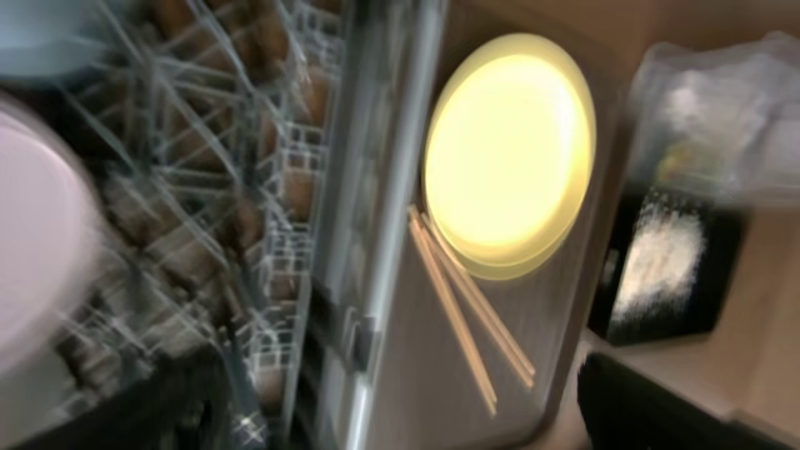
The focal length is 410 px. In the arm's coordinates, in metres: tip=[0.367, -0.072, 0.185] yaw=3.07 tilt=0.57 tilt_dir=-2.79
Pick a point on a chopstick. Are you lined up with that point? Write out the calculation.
Chopstick: at (438, 279)
Spot straight below the gripper: (251, 218)
Offset right in the picture ≈ 0.148 m
Offset up in the picture ≈ -0.069 m
Picture right, in the arm's axes = (cos(yaw), sin(yaw)) = (cos(3.07), sin(3.07)) = (-0.997, 0.072)
Picture up, in the arm's axes = (-sin(yaw), cos(yaw)) = (-0.072, -0.997)
Move = offset right * picture right + offset up * picture up = 0.148 * (-0.997, 0.072) + (-0.069) * (-0.072, -0.997) = (-0.143, 0.079) m
Goal = tip + move = (0.367, -0.072) + (-0.143, 0.079) = (0.224, 0.007) m
Length of the move = sqrt((-0.143)^2 + 0.079^2) = 0.163 m
Lined up (within 0.02 m)? 0.163 >= 0.02, so no
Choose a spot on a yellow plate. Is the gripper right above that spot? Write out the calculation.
Yellow plate: at (509, 154)
Spot straight below the gripper: (251, 218)
Offset right in the picture ≈ 0.214 m
Offset up in the picture ≈ 0.035 m
Picture right, in the arm's axes = (cos(yaw), sin(yaw)) = (cos(3.07), sin(3.07)) = (-0.997, 0.072)
Picture up, in the arm's axes = (-sin(yaw), cos(yaw)) = (-0.072, -0.997)
Move = offset right * picture right + offset up * picture up = 0.214 * (-0.997, 0.072) + 0.035 * (-0.072, -0.997) = (-0.216, -0.019) m
Goal = tip + move = (0.367, -0.072) + (-0.216, -0.019) = (0.151, -0.091) m
Length of the move = sqrt((-0.216)^2 + (-0.019)^2) = 0.217 m
Lined up (within 0.02 m)? 0.217 >= 0.02, so no
